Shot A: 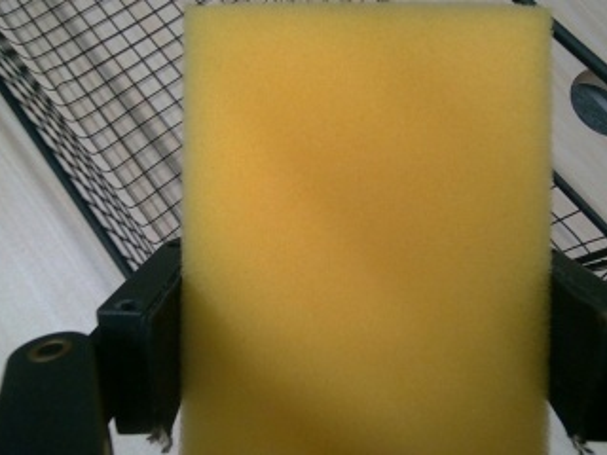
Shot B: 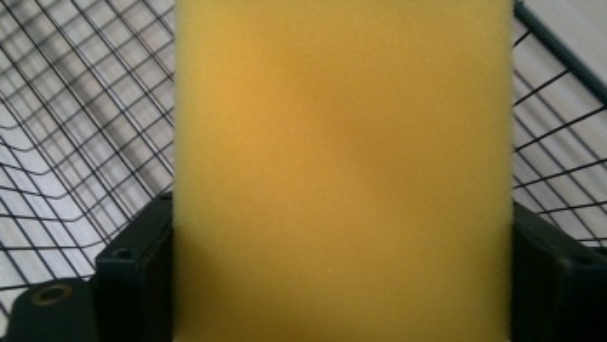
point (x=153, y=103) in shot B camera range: 0.167 m.
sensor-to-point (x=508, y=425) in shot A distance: 0.073 m.
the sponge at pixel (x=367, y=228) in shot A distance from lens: 0.071 m.
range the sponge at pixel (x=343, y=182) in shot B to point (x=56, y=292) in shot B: 0.053 m.
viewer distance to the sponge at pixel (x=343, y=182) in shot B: 0.071 m.
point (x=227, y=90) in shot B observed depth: 0.070 m.
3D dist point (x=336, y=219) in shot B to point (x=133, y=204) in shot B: 0.119 m.
